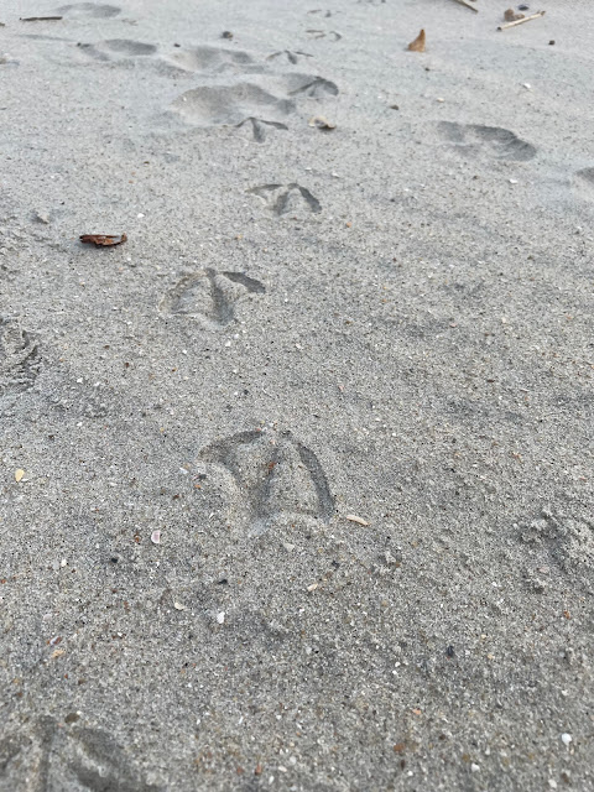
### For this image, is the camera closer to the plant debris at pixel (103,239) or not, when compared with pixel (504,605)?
no

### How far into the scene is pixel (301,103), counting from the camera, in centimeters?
119.1 centimeters

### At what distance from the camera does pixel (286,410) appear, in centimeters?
82.0 centimeters

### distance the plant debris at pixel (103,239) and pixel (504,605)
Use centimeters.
49.3 centimeters

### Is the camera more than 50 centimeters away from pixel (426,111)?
yes

